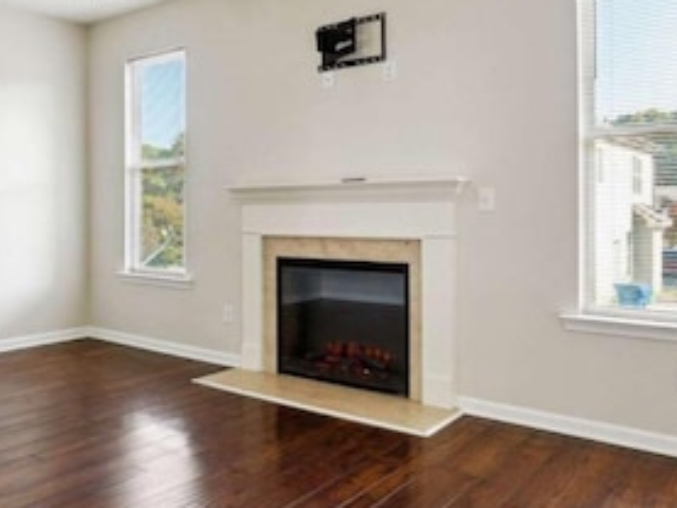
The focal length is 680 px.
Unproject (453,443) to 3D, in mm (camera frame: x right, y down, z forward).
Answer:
(506, 917, 3588)

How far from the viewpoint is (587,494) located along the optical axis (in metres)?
3.07

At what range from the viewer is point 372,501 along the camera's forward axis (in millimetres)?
2814

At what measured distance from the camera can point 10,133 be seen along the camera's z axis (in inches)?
199

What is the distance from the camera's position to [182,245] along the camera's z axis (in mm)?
5300

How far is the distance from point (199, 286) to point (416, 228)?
1.85 m

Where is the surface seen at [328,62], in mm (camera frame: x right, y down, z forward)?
(-101, -1254, 4430)

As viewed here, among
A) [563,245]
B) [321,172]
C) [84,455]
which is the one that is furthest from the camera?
[321,172]

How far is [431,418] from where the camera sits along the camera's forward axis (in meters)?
3.91

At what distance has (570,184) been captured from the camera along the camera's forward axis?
376 cm

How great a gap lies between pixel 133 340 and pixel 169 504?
315cm

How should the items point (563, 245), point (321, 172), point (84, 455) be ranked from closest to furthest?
point (84, 455) → point (563, 245) → point (321, 172)

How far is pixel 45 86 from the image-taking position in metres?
5.32

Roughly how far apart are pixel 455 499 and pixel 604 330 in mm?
1284

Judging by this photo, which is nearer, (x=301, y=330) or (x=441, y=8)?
(x=441, y=8)

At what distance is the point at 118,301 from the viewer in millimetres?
5643

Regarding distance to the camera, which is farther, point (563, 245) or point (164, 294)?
point (164, 294)

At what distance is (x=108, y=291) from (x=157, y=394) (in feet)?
6.26

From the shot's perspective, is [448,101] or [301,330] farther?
[301,330]

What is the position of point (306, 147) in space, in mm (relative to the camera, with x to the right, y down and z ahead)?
(-253, -725, 4601)

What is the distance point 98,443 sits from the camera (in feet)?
10.5

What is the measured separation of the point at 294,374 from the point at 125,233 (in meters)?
2.03

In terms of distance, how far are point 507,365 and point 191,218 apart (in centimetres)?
251
